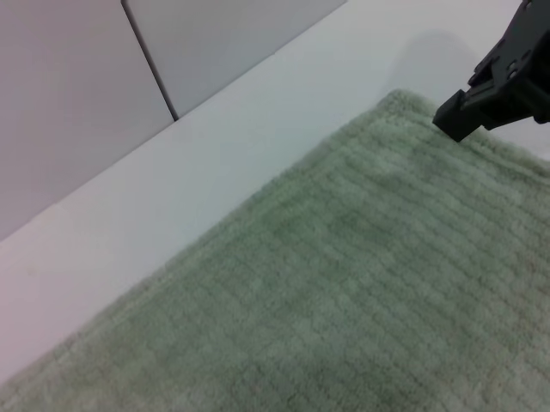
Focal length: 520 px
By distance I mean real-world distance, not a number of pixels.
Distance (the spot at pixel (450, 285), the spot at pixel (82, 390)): 21 cm
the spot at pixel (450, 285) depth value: 29 cm
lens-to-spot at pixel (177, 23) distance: 37 cm
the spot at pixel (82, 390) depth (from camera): 29 cm
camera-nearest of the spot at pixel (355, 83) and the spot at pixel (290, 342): The spot at pixel (290, 342)
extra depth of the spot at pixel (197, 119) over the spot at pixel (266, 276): 10 cm
